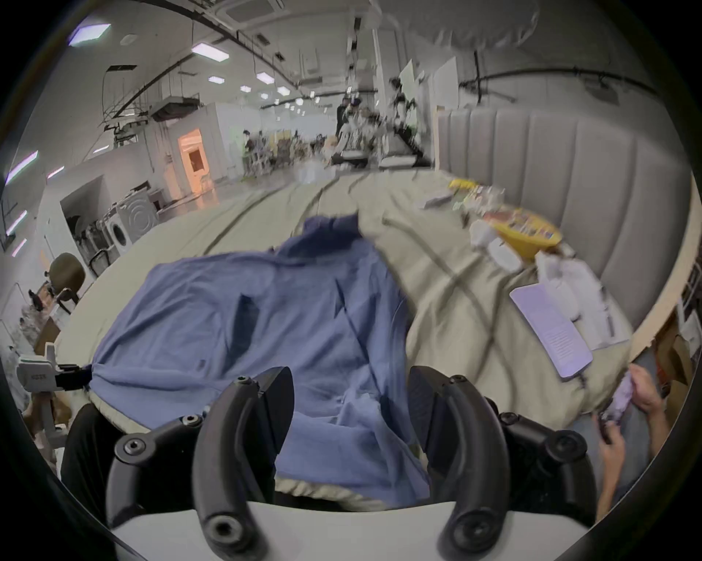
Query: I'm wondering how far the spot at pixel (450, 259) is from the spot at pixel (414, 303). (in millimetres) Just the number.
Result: 131
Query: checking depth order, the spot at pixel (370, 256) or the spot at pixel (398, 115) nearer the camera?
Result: spot at pixel (370, 256)
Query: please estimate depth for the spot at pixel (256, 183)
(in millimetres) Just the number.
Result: 4343
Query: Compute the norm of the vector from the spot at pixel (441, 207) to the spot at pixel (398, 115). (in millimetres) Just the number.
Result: 2420
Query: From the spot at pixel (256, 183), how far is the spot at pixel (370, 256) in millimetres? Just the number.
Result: 5179
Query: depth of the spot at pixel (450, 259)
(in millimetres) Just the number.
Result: 340
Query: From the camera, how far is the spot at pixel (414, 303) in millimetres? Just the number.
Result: 273
